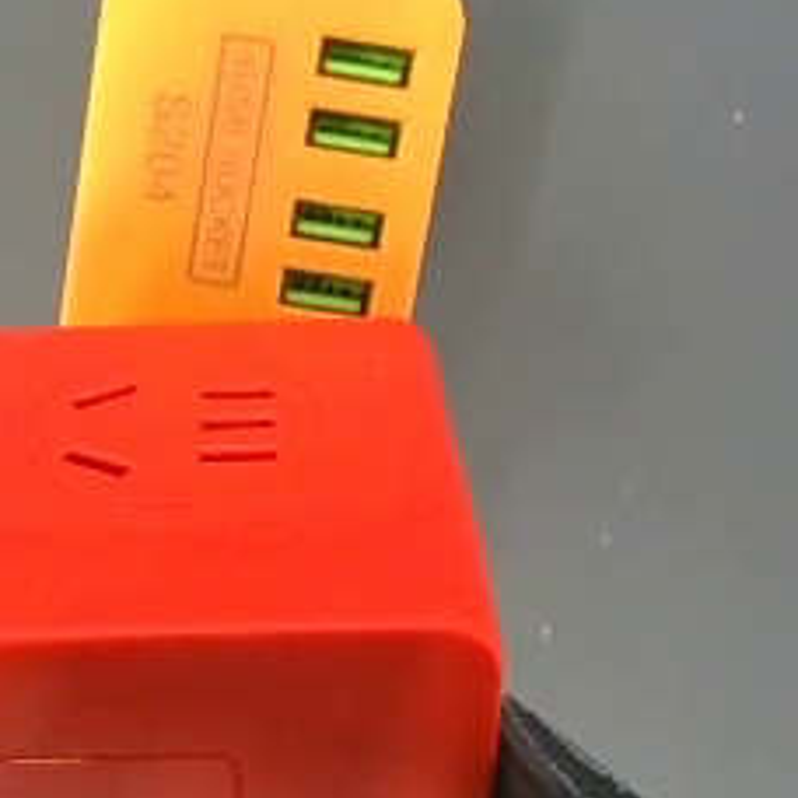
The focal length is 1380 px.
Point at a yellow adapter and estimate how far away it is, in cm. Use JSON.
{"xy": [271, 92], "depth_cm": 18.4}
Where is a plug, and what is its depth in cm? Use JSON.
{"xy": [162, 680], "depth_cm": 11.5}
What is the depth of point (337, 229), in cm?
18.9
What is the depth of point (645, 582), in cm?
23.0
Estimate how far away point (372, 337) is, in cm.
15.6
